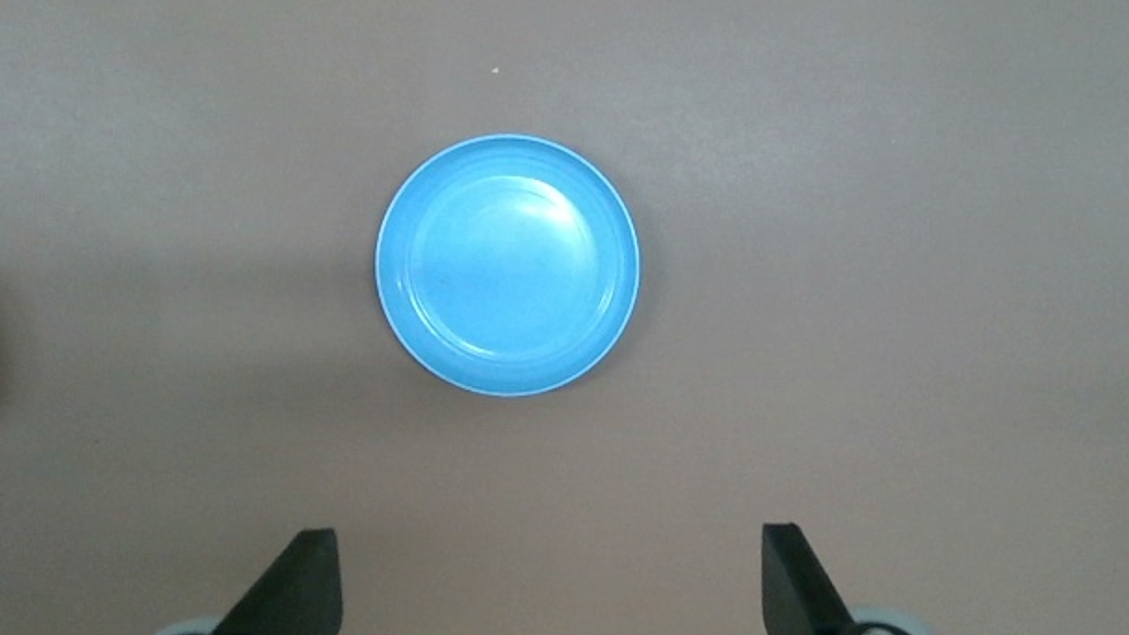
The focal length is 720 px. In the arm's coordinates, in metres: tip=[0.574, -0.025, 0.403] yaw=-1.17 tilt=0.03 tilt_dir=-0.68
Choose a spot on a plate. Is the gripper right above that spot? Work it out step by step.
Plate: pixel (506, 247)
Where the gripper would land: (567, 302)
Gap right in the picture ≈ -0.047 m
Gap up in the picture ≈ 0.043 m
Picture right, in the arm's axes = (cos(yaw), sin(yaw)) = (cos(-1.17), sin(-1.17)) = (0.390, -0.921)
Picture up, in the arm's axes = (-sin(yaw), cos(yaw)) = (0.921, 0.390)
Move = gap right × picture right + gap up × picture up = -0.047 × (0.390, -0.921) + 0.043 × (0.921, 0.390) = (0.021, 0.060) m
New position = tip + move = (0.574, -0.025) + (0.021, 0.060) = (0.595, 0.035) m
Distance to move = √(0.021² + 0.060²) = 0.064 m
Lined up (within 0.02 m)? 0.064 ≥ 0.02, so no
